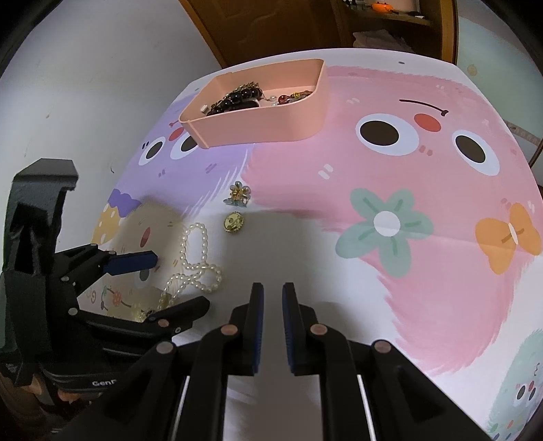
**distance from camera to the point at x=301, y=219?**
163 millimetres

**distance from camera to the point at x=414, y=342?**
95 millimetres

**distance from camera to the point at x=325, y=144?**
193 millimetres

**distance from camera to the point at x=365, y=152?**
174 millimetres

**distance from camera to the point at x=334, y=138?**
194 millimetres

